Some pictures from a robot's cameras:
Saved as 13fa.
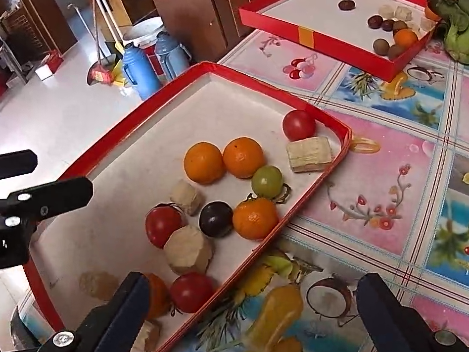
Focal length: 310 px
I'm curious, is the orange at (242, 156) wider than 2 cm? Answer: Yes
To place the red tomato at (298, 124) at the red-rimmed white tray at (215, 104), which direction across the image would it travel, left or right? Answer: Left
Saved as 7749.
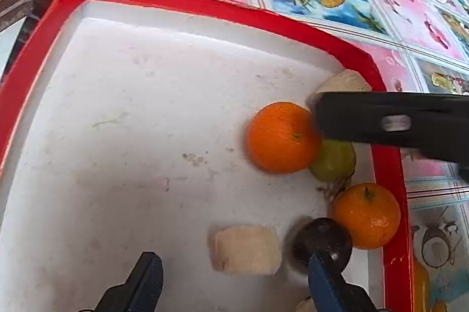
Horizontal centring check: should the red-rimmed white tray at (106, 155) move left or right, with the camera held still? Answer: Right
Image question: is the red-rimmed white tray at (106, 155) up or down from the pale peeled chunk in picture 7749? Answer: Up
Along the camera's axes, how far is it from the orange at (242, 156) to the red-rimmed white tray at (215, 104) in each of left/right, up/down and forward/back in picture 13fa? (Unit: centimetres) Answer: 3.4 cm left, 7.0 cm up, 8.1 cm forward
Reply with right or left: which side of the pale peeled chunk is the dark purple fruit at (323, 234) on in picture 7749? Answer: Right
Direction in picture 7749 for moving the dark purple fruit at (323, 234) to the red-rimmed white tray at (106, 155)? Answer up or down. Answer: Up
